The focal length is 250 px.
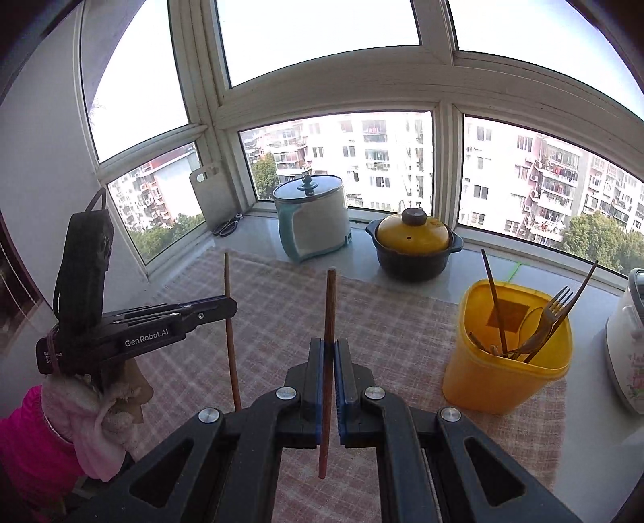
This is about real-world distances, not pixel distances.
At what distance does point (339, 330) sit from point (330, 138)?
50.3 cm

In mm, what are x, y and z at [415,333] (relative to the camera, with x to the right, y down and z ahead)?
(146, 86, 374)

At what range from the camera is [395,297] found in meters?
0.439

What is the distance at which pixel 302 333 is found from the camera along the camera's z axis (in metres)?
0.413

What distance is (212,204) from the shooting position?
0.771 meters

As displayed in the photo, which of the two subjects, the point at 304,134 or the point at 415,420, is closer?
the point at 415,420

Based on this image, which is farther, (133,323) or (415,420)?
(133,323)

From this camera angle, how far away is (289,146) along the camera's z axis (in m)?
0.669

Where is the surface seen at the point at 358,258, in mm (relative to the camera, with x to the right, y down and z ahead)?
(76, -50, 556)

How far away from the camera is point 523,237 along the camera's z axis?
0.470 m

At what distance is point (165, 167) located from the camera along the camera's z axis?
2.046 feet

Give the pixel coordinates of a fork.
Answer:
(552, 318)

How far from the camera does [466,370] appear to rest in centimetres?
21.3

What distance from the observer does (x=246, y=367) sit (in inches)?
14.77

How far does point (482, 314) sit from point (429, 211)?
393 millimetres

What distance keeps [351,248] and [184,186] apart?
1.989 ft

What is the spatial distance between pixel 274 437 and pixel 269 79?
28.53 inches

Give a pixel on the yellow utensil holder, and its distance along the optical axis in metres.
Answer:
(512, 344), 0.265 metres
